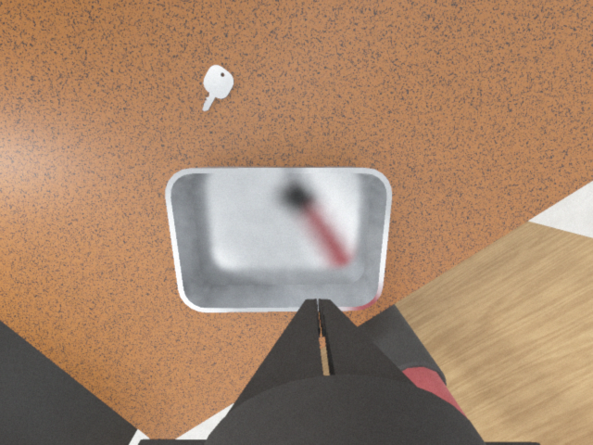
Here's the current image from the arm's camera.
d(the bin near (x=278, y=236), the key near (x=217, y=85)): 170 mm
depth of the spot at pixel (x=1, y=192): 266 mm
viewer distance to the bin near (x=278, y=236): 282 mm
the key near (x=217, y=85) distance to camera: 240 mm
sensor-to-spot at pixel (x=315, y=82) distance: 243 mm
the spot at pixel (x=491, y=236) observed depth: 290 mm
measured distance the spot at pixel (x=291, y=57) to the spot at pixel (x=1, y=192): 350 mm
